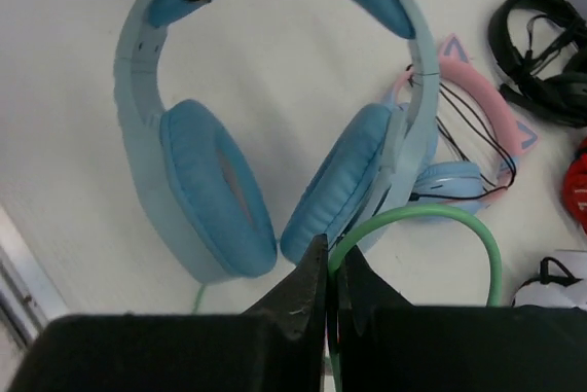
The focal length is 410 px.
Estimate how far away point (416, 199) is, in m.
0.384
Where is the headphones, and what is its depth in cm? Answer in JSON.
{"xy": [579, 97], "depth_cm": 48.5}
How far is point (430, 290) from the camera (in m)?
0.435
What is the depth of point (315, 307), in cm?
8.1
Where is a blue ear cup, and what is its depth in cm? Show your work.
Pixel: (213, 184)
Endpoints: (172, 108), (261, 272)
Span in the image = sqrt((261 - 172)^2 + (272 - 108)^2) = 187 px
True span: about 10.6 cm
Depth = focal length * true span / span in the image = 410 * 10.6 / 187 = 23.2 cm
